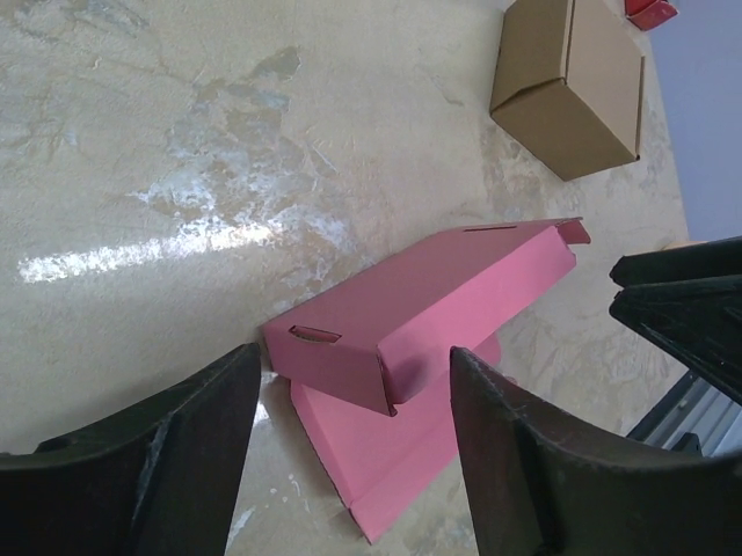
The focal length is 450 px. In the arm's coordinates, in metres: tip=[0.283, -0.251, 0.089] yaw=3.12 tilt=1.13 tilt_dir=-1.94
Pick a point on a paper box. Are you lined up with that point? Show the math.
Paper box: at (369, 342)
Spot straight below the gripper: (324, 356)
Error right in the picture ≈ 0.006 m
Error up in the picture ≈ 0.005 m
Picture right, in the arm's axes = (cos(yaw), sin(yaw)) = (cos(3.12), sin(3.12)) = (-1.000, 0.022)
Picture up, in the arm's axes = (-sin(yaw), cos(yaw)) = (-0.022, -1.000)
Move = error right × picture right + error up × picture up = 0.006 × (-1.000, 0.022) + 0.005 × (-0.022, -1.000) = (-0.006, -0.005) m
New position = tip + move = (0.283, -0.251) + (-0.006, -0.005) = (0.277, -0.256) m
Distance to move = √((-0.006)² + (-0.005)²) = 0.008 m
Lined up (within 0.02 m)? 0.008 < 0.02, so yes
